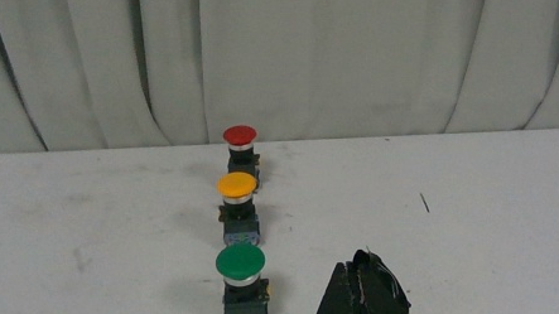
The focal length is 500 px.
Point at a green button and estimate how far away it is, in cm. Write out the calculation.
Pixel: (241, 261)
Edge pixels: (217, 269), (263, 253)
Size in the image = √((263 − 217)² + (269 − 253)²) = 49 px
Real size ≈ 3.7 cm
Distance = focal length × real size / size in the image = 500 × 3.7 / 49 = 37.8 cm
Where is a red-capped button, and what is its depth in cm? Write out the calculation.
Pixel: (237, 135)
Edge pixels: (223, 135), (255, 135)
Size in the image = 255 − 223 = 32 px
Real size ≈ 3.6 cm
Distance = focal length × real size / size in the image = 500 × 3.6 / 32 = 56.2 cm
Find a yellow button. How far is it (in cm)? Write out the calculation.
Pixel: (235, 184)
Edge pixels: (217, 184), (256, 184)
Size in the image = 256 − 217 = 39 px
Real size ≈ 3.8 cm
Distance = focal length × real size / size in the image = 500 × 3.8 / 39 = 48.7 cm
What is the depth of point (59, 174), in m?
0.65
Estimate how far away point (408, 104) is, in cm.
67.7
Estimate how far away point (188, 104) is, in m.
0.66
